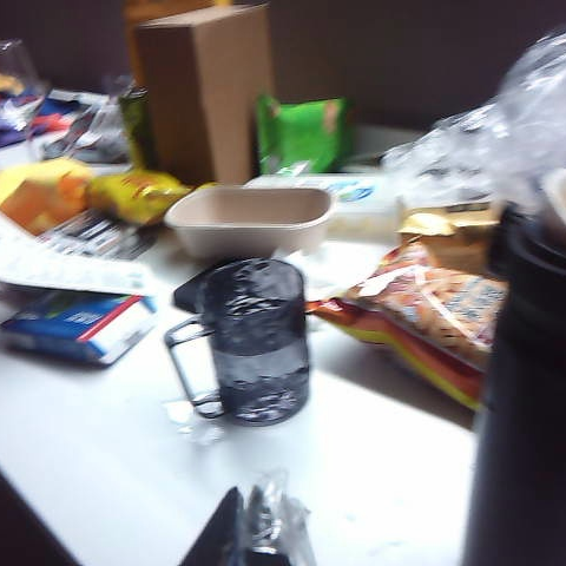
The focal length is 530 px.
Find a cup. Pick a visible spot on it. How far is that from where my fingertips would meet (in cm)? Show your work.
Where the fingertips would meet: pixel (246, 490), depth ≈ 9.6 cm
Cup: pixel (251, 288), depth ≈ 40.0 cm
Forward = object depth - fingertip depth = 40.0 - 9.6 = 30.4 cm
Right of the fingertips ≈ -2.5 cm
Down from the fingertips ≈ -3.2 cm
Distance = sqrt(forward^2 + right^2 + down^2) = sqrt(30.4^2 + (-2.5)^2 + (-3.2)^2) = 30.7 cm
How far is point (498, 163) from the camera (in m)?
0.51
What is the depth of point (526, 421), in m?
0.18
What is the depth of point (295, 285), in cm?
37.6
